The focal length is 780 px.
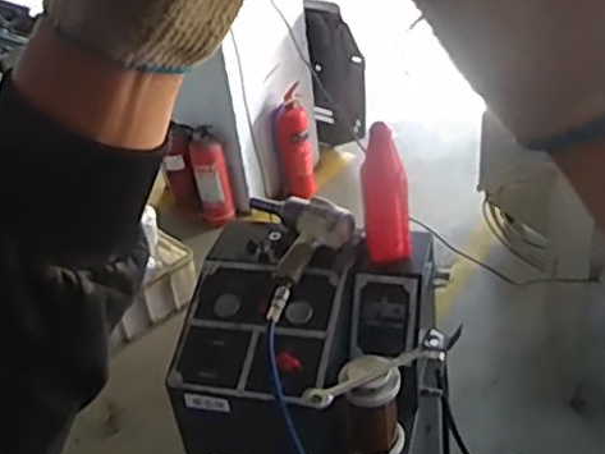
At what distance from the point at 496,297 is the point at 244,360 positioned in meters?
1.35

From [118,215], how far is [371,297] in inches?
41.83

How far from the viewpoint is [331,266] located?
139.8 centimetres

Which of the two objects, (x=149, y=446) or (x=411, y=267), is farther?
(x=149, y=446)

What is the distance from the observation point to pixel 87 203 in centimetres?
33.5

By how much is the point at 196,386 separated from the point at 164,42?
113.1cm

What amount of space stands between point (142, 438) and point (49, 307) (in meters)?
2.19

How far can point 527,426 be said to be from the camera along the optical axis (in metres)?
2.19

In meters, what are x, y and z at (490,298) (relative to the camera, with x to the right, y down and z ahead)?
(0.618, 0.236, 2.538)

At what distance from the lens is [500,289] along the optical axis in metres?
2.49

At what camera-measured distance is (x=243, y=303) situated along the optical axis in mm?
1411

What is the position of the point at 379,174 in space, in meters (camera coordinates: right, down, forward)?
(0.132, -0.090, 1.332)

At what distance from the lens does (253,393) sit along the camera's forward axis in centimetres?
132.0

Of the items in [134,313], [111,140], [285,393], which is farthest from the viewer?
[134,313]

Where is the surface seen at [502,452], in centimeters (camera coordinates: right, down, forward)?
(57.6, 64.9, 223.6)

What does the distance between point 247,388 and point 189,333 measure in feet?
0.53

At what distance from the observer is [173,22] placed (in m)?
0.28

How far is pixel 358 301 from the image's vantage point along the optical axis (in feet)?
4.56

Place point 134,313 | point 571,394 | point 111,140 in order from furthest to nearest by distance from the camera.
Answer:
point 134,313 > point 571,394 > point 111,140

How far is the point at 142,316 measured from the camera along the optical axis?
112.40 inches

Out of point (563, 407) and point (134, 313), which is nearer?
point (563, 407)

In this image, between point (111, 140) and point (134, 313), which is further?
point (134, 313)

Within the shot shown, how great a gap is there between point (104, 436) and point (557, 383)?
1371 millimetres
